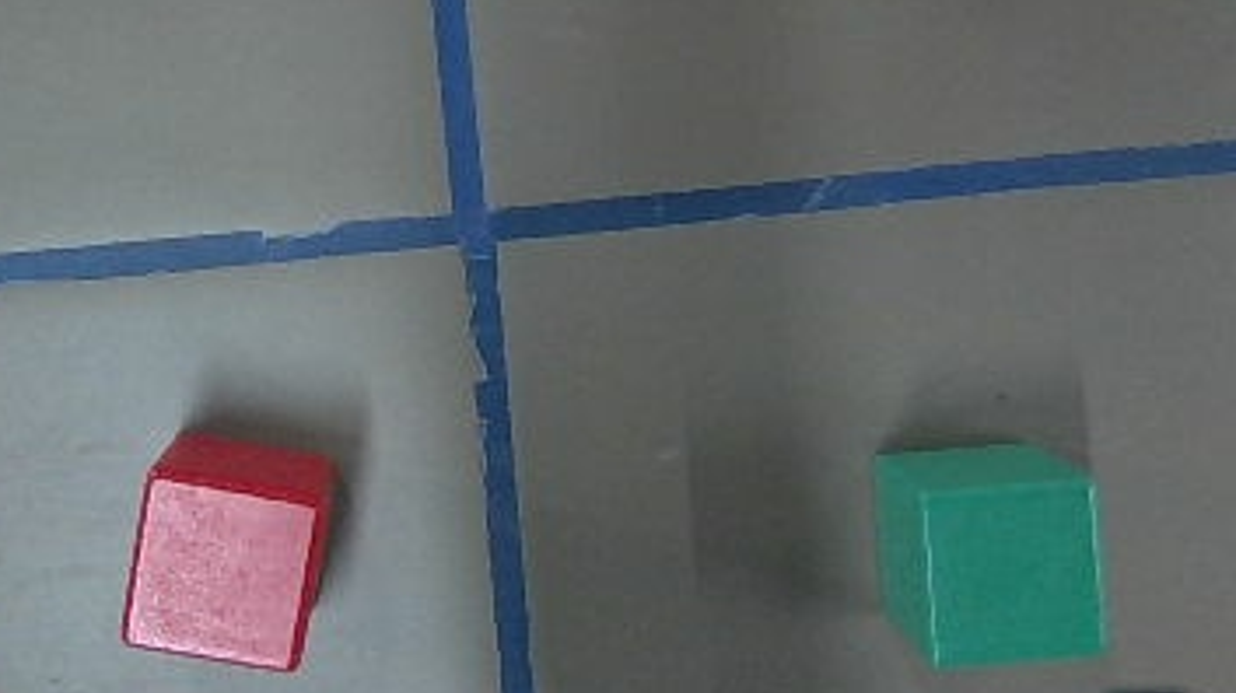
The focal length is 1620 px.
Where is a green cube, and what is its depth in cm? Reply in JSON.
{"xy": [989, 533], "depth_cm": 44.0}
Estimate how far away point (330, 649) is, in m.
0.49
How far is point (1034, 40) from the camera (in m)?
0.49
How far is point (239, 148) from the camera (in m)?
0.48
